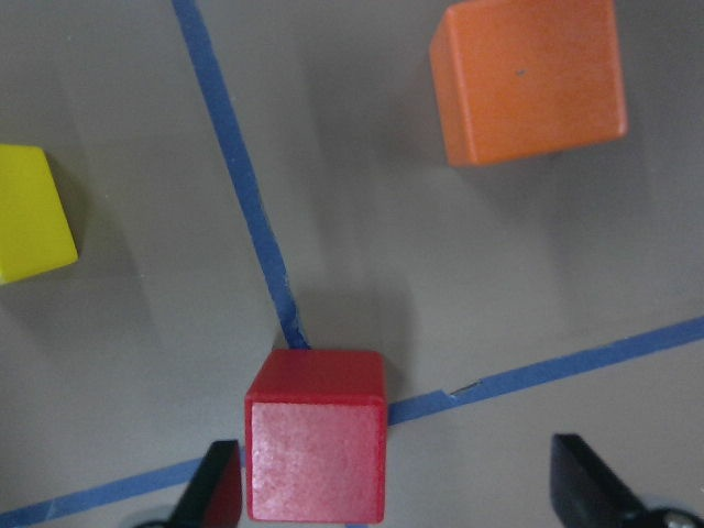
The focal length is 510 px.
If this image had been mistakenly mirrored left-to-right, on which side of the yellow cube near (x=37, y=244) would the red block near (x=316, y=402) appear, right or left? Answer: left
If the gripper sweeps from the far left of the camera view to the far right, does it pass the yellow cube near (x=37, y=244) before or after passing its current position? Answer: before
